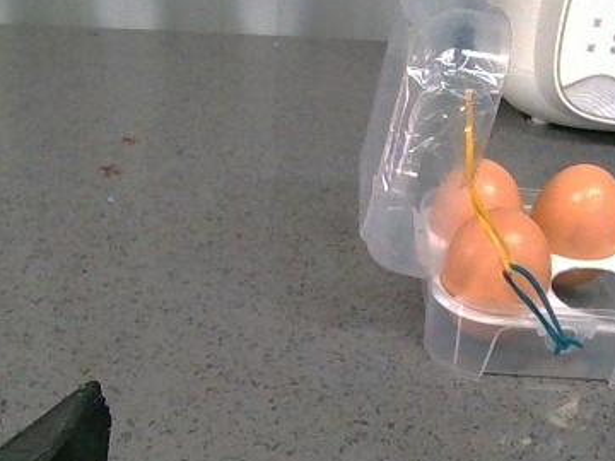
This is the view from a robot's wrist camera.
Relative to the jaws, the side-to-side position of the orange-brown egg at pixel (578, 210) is 98mm to the right.
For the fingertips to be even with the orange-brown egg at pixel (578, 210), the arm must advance 182mm.
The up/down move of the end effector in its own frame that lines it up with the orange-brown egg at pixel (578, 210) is 54mm down.
